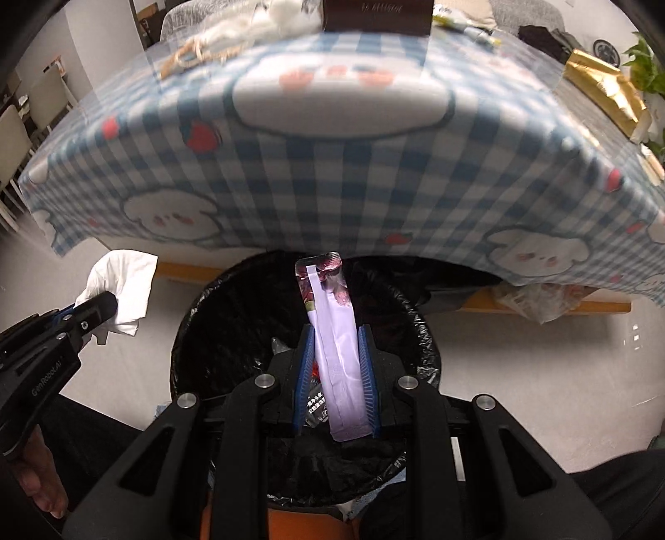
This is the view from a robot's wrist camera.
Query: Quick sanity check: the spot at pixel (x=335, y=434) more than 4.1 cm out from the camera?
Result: yep
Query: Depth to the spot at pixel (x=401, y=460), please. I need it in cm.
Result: 18.6 cm
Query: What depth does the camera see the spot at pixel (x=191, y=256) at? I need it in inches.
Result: 13.1 in
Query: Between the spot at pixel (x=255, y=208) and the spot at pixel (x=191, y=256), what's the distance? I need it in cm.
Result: 22.8 cm
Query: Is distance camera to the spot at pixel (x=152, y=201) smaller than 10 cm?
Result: nope
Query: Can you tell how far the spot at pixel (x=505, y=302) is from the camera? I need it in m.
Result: 0.324 m
